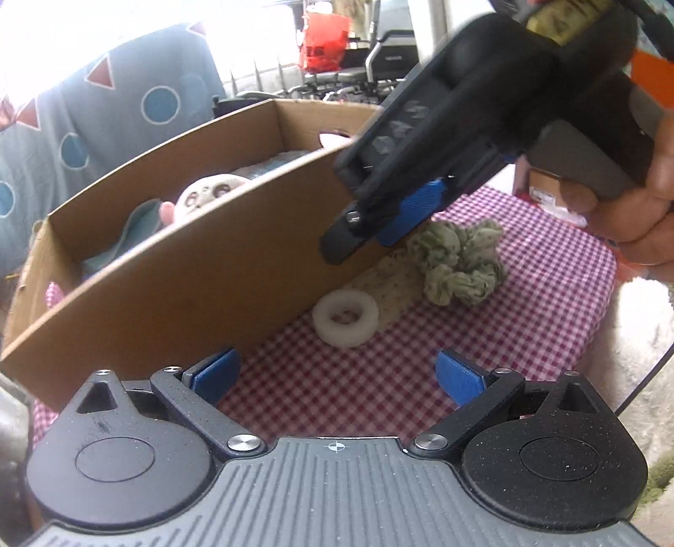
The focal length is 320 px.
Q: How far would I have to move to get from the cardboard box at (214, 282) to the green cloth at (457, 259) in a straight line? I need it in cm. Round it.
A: 16
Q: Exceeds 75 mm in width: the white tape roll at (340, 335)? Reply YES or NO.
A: NO
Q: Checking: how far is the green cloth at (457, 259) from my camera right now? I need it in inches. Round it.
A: 8
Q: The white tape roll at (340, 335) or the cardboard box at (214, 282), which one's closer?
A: cardboard box
